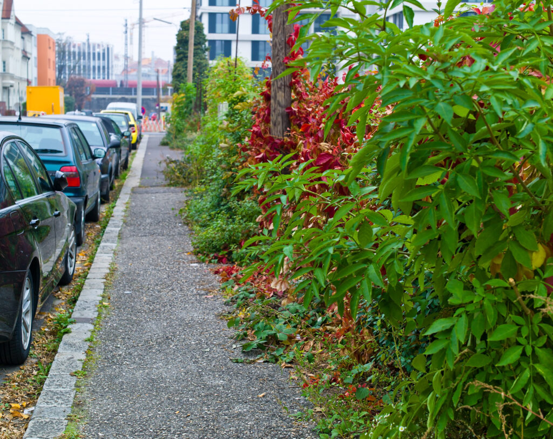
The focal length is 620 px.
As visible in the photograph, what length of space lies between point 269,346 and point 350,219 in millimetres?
2686

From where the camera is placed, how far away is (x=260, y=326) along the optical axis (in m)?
5.30

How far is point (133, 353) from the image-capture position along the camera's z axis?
5.02 m

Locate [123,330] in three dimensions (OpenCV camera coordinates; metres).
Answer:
(-1.38, 1.00, 5.58)

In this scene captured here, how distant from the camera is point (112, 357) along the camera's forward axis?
4.93 metres

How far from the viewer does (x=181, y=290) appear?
6.93 metres

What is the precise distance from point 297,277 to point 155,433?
1685mm

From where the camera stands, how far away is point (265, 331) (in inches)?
205

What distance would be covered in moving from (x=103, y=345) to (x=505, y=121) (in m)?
4.03

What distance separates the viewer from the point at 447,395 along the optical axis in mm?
2277

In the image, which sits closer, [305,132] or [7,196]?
[7,196]

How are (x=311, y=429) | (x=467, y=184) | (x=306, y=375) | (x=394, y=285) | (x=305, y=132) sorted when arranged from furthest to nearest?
(x=305, y=132), (x=306, y=375), (x=311, y=429), (x=394, y=285), (x=467, y=184)

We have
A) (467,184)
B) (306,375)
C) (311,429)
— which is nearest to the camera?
(467,184)

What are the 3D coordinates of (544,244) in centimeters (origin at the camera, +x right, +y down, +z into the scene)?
(97, 9, 223)

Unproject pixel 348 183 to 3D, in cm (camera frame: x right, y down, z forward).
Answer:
(26, -13, 223)

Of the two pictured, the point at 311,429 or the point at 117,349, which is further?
the point at 117,349

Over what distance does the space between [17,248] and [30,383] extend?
1.00 metres

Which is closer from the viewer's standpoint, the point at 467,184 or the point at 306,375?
the point at 467,184

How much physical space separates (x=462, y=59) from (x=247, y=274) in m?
1.38

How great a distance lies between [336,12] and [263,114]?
19.0ft

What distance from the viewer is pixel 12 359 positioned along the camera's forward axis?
4711mm

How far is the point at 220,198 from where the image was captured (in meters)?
10.3

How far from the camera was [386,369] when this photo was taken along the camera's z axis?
407cm
